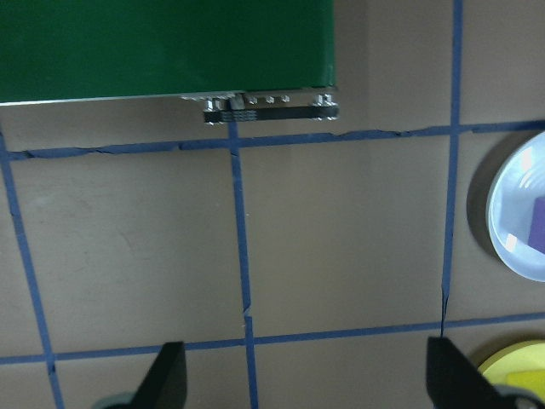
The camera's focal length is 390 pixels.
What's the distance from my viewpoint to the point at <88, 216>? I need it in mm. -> ~428 mm.
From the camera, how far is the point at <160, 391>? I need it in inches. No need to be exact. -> ~5 in.
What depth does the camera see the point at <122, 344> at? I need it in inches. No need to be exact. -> ~19 in.
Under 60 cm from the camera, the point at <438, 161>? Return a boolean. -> True
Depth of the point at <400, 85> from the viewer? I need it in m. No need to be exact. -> ~0.41 m.
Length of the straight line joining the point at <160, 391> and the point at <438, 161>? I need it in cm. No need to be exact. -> ~40 cm.
